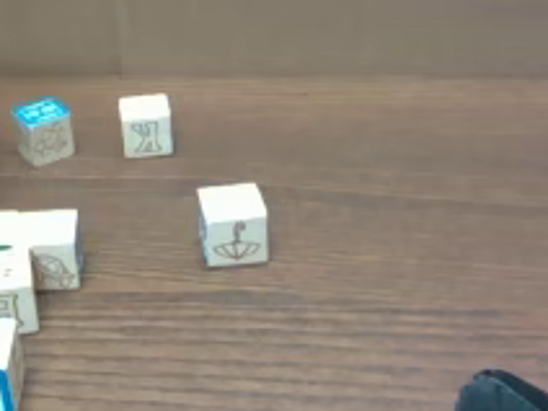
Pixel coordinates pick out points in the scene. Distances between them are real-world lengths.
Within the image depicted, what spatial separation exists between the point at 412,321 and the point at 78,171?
0.22 meters

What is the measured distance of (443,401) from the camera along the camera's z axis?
0.36 m

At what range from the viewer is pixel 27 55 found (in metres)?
0.63

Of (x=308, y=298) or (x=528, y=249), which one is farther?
(x=528, y=249)

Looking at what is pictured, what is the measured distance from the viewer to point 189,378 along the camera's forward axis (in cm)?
36.5

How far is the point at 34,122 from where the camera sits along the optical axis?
19.71 inches

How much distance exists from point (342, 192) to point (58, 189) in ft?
0.53

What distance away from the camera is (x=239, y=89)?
1.985 ft

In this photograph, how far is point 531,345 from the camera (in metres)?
0.39

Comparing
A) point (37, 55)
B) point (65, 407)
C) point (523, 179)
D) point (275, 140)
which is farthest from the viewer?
point (37, 55)

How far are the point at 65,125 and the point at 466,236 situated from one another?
9.19 inches

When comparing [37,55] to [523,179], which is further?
[37,55]

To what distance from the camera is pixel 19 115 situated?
50.4 centimetres

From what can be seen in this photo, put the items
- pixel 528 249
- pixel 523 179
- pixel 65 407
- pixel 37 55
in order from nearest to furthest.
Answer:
pixel 65 407, pixel 528 249, pixel 523 179, pixel 37 55

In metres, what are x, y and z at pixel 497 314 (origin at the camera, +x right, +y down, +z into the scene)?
(0.093, 0.045, 0.409)

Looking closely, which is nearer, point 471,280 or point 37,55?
point 471,280

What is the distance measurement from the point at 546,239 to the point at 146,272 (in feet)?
0.64

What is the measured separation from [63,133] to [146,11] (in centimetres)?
13.9

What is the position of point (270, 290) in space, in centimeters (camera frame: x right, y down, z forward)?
(-0.4, 4.0, 41.7)

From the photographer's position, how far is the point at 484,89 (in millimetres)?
601

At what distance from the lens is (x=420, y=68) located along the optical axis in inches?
24.18

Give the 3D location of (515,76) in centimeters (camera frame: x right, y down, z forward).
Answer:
(15.7, -8.9, 61.3)

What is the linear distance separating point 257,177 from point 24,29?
24.3 centimetres
